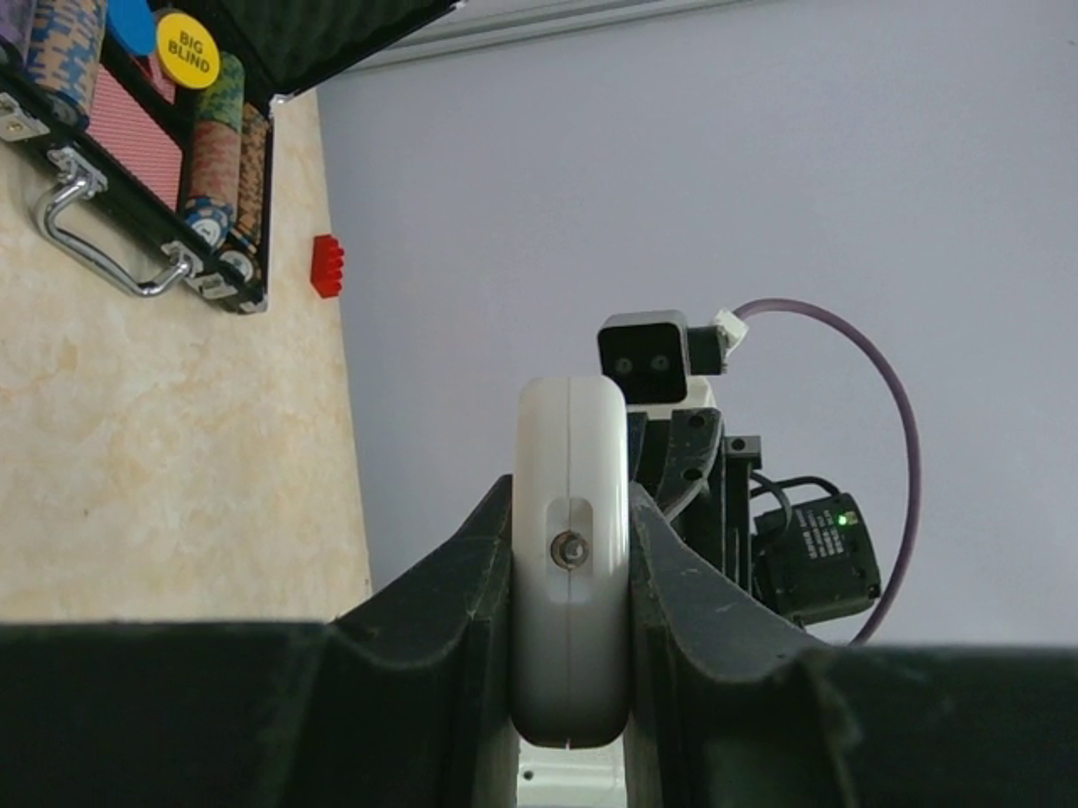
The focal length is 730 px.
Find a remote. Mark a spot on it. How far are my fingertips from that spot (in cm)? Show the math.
Where the fingertips would meet: at (569, 499), depth ≈ 14.9 cm
Remote: at (571, 507), depth ≈ 10.4 cm
Forward = object depth − fingertip depth = 10.4 − 14.9 = -4.5 cm
Right of the fingertips ≈ 0.0 cm
Down from the fingertips ≈ -0.5 cm
Total distance = √(forward² + right² + down²) = √((-4.5)² + 0.0² + (-0.5)²) = 4.5 cm
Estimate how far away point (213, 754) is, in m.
0.031
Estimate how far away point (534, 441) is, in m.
0.109
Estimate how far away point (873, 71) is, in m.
0.880
